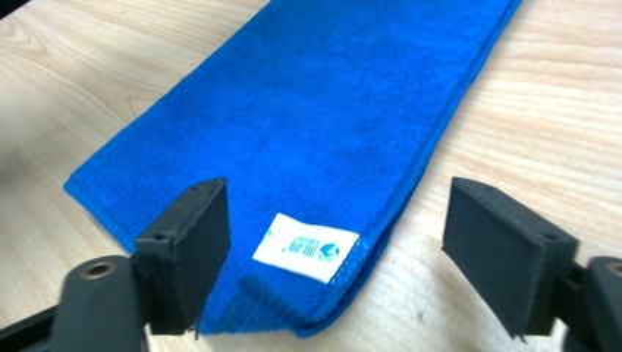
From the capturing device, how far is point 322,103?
0.543 feet

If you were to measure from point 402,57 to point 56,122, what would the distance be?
233mm

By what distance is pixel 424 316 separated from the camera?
0.108 m

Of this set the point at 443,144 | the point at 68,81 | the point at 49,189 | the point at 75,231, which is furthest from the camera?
the point at 68,81

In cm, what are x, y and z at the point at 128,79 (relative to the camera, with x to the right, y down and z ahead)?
(-13.1, -6.9, 22.9)

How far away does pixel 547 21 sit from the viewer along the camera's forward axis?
0.549 ft

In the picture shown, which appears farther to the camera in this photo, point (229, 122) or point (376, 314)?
point (229, 122)

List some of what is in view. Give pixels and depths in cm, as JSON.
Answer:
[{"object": "small white label", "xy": [307, 247], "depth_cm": 12.5}]

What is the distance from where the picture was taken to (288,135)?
0.159 meters

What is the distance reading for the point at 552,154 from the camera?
0.420ft

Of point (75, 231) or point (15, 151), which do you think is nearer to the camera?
point (75, 231)

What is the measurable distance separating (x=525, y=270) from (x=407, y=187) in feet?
0.220

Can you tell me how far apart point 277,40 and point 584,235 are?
0.600 ft

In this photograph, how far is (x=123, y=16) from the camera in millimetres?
287

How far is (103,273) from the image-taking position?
0.199 feet

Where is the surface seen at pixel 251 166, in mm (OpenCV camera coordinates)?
(-28, -4, 154)

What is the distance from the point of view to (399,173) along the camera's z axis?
13.4cm

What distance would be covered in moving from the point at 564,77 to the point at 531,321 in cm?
13.1
